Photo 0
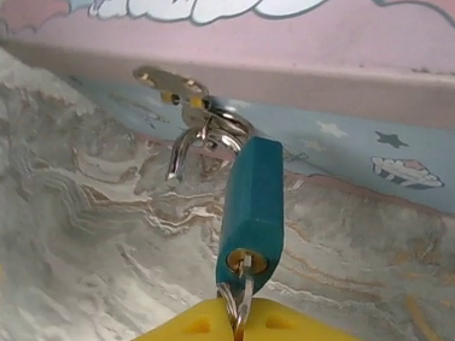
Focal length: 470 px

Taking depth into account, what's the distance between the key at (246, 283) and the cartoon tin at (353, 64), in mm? around 44 mm
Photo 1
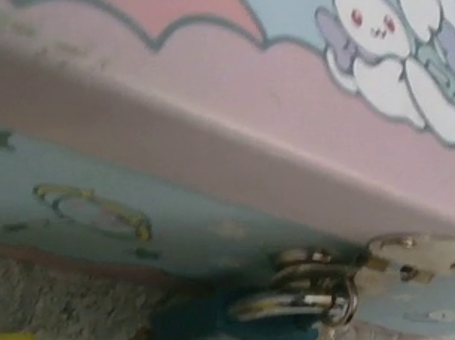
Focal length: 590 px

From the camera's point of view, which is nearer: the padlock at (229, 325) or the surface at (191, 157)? the surface at (191, 157)
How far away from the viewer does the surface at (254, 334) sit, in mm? around 105 mm
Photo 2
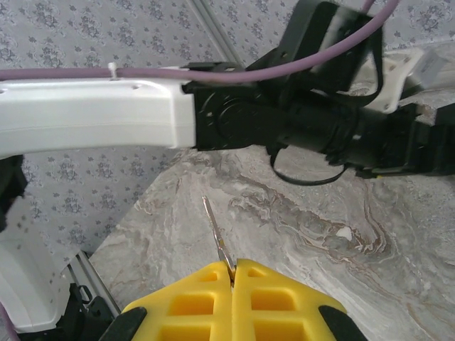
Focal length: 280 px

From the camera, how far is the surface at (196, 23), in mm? around 825 mm
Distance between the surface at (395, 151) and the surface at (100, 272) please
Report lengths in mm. around 617 mm
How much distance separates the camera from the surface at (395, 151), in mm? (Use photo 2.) around 252 mm
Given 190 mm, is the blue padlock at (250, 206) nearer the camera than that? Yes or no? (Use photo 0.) yes
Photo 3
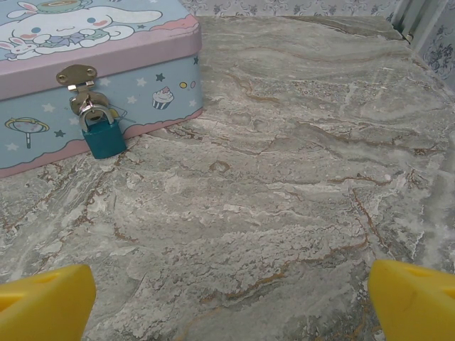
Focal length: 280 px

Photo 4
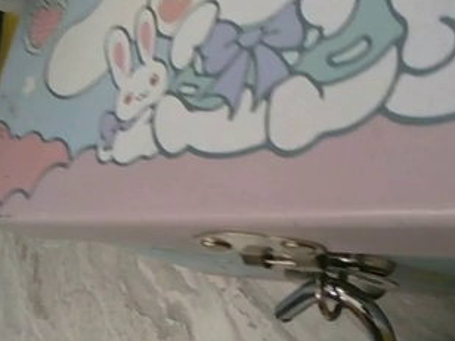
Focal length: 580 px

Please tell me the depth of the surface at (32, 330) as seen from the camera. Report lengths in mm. around 241 mm
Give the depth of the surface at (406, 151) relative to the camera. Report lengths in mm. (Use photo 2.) around 240 mm
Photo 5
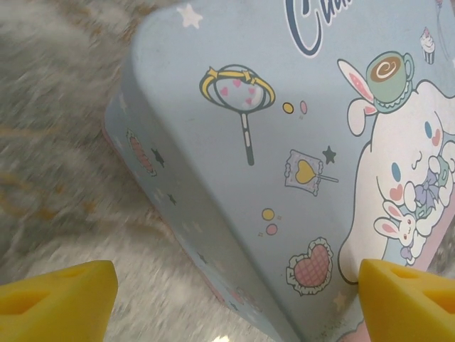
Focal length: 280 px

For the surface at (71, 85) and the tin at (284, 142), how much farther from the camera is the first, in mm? around 36 mm
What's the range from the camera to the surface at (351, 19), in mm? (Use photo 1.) around 73 mm
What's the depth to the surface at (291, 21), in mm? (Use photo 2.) around 228 mm
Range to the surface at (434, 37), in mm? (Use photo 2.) around 525 mm
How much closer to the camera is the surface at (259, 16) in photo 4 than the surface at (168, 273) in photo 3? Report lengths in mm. 72 mm
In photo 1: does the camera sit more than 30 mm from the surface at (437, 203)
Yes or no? yes
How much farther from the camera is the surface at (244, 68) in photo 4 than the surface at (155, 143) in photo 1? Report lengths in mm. 20 mm
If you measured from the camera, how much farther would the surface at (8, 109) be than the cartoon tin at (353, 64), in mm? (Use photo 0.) around 207 mm
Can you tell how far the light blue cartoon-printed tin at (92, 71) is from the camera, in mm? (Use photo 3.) around 170 mm
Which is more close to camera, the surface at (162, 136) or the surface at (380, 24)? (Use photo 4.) the surface at (380, 24)
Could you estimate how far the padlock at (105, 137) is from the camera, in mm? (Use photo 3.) around 197 mm
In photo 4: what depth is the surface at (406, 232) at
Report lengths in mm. around 64 mm
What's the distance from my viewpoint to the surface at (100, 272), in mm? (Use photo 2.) around 612 mm
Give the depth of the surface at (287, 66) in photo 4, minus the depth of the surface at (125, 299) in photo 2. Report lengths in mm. -438 mm
